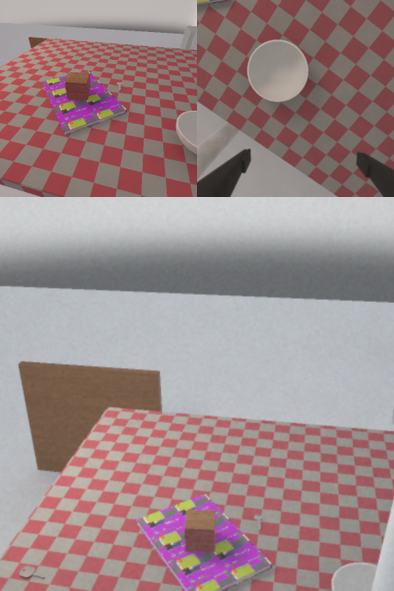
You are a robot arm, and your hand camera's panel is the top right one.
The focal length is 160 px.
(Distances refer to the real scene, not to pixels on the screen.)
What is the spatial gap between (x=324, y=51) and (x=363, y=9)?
0.358 feet

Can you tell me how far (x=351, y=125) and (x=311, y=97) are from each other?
0.115 meters

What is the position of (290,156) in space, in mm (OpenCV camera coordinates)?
(-13, 143, 390)

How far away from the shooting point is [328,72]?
1.156ft

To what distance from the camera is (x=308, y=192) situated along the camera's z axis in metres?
1.447

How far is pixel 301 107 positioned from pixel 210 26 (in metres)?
0.271

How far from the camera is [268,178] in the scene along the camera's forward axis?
1419mm

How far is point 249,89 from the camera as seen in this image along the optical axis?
0.357 metres

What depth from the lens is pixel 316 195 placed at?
1452mm

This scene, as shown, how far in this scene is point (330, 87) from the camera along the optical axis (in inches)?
14.12

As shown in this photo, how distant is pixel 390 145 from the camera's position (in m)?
0.386

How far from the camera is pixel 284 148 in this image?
1.266 feet

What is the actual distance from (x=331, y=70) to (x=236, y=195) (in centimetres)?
160.9

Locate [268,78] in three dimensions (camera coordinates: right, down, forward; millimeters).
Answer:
(-60, -44, 349)

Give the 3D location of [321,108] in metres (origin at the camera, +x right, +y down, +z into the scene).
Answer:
(0.058, 0.023, 0.367)

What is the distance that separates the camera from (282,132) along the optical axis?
1.240 feet

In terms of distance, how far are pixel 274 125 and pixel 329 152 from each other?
0.148 m
